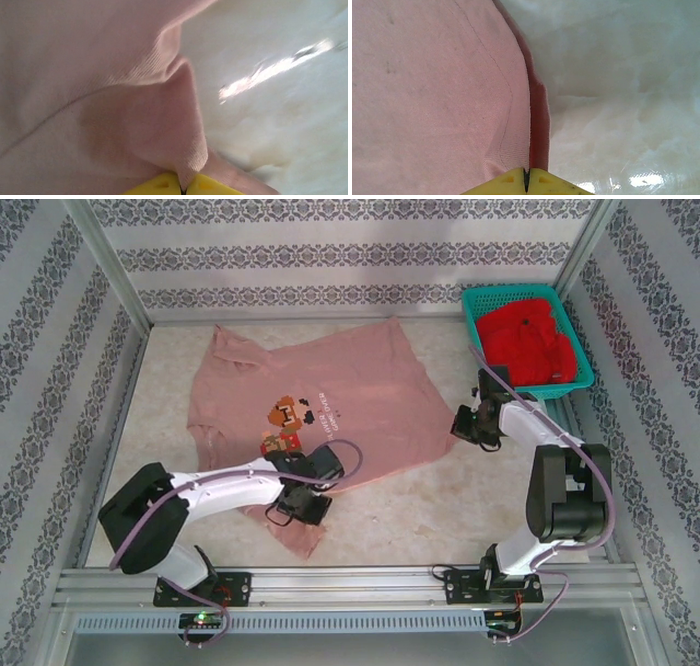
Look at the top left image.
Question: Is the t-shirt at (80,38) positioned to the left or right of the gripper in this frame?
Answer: Easy: left.

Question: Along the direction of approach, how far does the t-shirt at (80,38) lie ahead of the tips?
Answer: About 20 mm, forward only.

